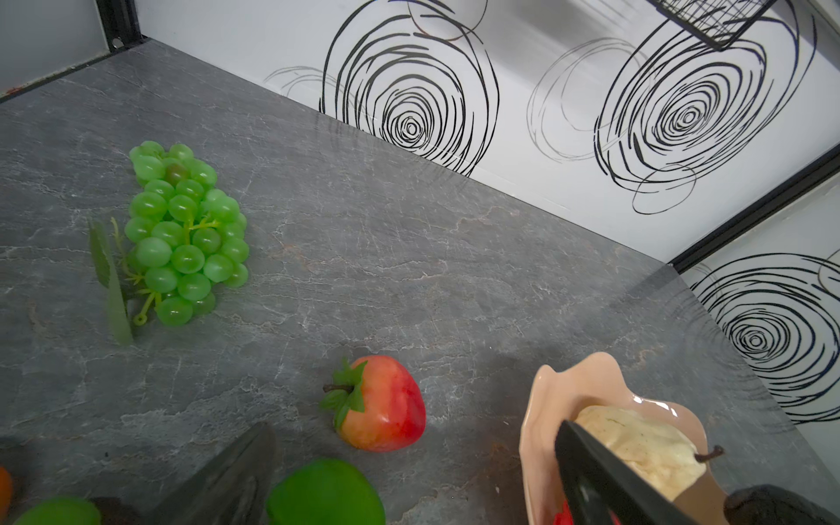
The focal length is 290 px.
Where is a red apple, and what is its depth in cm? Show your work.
Position in the image: (374, 398)
Edges: (335, 427), (414, 380)
Size in the image = sqrt((414 - 335)^2 + (427 - 380)^2) = 92 px
Real size: about 6.0 cm
Depth = focal length * real size / size in the image = 290 * 6.0 / 92 = 18.9 cm
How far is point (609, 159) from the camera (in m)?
0.591
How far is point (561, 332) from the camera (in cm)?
39.1
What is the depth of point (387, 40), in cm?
46.2
